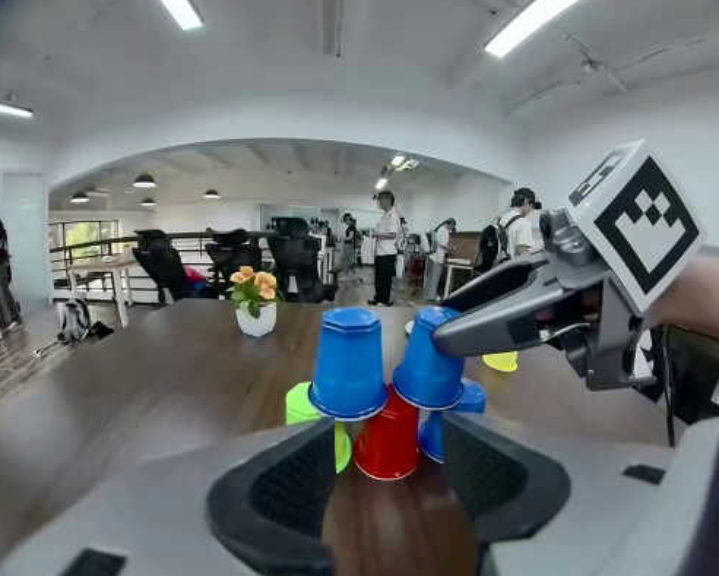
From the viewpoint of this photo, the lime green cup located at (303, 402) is one hundred seventy-six millimetres away.
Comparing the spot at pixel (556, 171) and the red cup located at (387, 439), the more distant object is the spot at pixel (556, 171).
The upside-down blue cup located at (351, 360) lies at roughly one hundred fifty-nine millimetres from the camera.
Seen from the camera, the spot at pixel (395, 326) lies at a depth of five hundred seventy-five millimetres.
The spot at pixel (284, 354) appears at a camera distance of four hundred three millimetres.
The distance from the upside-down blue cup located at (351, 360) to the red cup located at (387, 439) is eighty-six millimetres.
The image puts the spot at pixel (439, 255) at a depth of three thousand six hundred eighty-nine millimetres.
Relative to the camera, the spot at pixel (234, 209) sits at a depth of four thousand two hundred ninety-nine millimetres.
